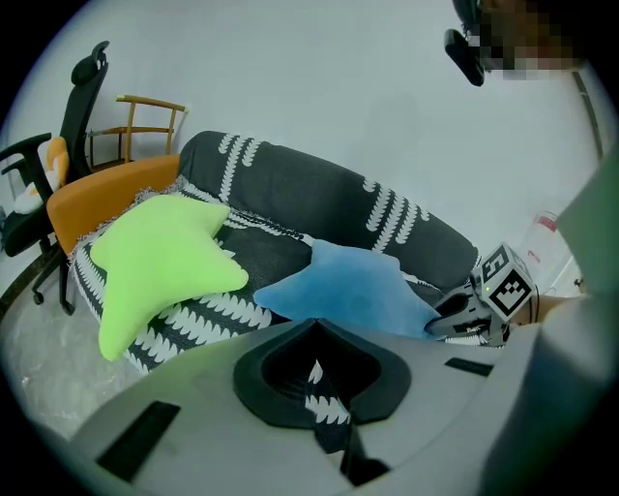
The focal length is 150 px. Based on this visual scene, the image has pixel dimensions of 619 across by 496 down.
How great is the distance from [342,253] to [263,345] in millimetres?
216

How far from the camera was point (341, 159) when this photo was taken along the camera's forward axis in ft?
1.600

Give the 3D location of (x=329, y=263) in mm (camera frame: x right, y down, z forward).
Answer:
(30, 24, 255)

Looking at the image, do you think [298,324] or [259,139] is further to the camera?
[259,139]

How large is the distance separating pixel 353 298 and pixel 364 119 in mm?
577

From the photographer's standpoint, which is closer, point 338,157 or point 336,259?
point 336,259

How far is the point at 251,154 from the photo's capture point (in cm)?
46.4

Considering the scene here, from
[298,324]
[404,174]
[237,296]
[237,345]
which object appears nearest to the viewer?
[237,345]

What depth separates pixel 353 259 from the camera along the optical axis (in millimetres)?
253

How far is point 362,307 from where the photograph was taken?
0.208 meters

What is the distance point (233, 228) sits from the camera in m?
0.425

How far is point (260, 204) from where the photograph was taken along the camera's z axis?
52.1 cm

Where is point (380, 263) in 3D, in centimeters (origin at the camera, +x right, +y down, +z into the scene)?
(12.5, 2.5, 25.5)

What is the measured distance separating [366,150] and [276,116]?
363mm

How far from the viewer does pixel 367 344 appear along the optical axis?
69mm

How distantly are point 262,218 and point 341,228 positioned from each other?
0.302m

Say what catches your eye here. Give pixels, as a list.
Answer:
- wooden chair (146, 112)
- office chair (69, 125)

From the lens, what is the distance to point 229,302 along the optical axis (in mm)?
244
